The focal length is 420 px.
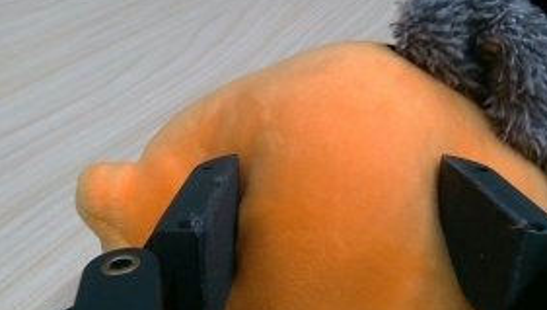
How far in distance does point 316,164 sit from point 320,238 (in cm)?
1.5

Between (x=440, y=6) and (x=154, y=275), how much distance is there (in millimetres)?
106

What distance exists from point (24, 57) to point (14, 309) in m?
0.191

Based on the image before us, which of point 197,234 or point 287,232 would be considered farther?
point 287,232

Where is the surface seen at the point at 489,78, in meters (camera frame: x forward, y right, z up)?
(0.118, 0.063, 0.022)

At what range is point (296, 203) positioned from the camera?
0.283 ft

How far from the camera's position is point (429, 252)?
82mm

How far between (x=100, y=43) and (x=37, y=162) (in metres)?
0.123

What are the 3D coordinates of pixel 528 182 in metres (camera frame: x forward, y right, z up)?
(0.106, 0.067, -0.007)

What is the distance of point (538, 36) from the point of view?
0.109 meters

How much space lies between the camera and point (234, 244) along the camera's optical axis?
0.088m

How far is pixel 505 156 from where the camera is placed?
10.8 centimetres

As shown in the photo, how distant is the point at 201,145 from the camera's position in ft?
0.336

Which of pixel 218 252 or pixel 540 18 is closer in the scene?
pixel 218 252

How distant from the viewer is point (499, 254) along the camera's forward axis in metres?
0.068

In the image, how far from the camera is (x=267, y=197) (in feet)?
0.290

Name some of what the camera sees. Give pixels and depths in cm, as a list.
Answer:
- orange toy (337, 219): 8.4 cm

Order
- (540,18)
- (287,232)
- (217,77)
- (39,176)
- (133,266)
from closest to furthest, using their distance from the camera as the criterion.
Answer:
(133,266) → (287,232) → (540,18) → (39,176) → (217,77)
